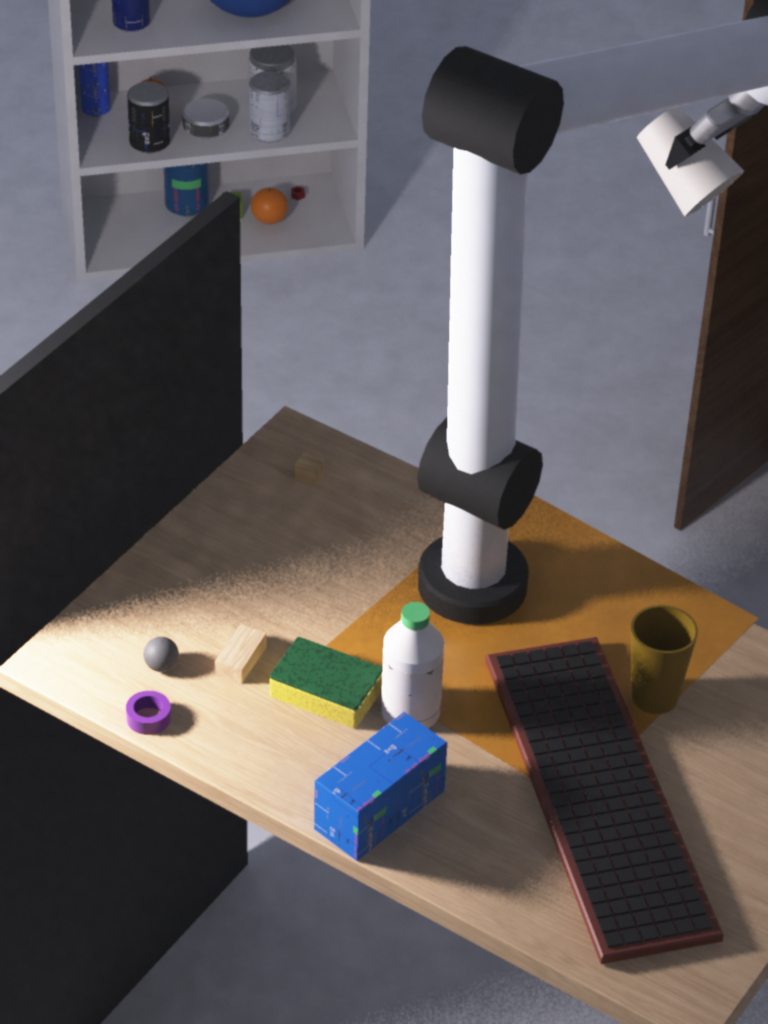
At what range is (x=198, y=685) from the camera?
3.02 metres

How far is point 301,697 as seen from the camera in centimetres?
298.7

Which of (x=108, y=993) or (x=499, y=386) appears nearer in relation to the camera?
(x=499, y=386)

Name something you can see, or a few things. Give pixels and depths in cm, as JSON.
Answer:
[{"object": "keyboard", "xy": [602, 802], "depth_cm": 289.1}, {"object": "block", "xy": [240, 654], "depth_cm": 302.8}]

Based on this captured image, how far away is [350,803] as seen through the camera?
2.80 m

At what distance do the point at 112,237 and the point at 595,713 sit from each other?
93.98 inches

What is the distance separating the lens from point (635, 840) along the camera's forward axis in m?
2.85

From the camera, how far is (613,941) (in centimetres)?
275.6

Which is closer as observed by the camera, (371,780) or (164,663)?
(371,780)

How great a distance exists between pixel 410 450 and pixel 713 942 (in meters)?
2.06

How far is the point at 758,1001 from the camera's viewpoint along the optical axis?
12.772 feet

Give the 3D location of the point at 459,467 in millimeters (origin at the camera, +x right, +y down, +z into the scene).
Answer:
(82, -49, 2980)

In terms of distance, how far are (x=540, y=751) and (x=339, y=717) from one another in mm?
223

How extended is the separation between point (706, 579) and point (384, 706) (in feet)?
5.36

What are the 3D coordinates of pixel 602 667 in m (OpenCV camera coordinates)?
(0.243, 0.173, 3.036)

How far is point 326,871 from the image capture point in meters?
4.05

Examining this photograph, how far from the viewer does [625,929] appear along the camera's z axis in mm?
2771

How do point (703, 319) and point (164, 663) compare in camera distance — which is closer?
point (164, 663)
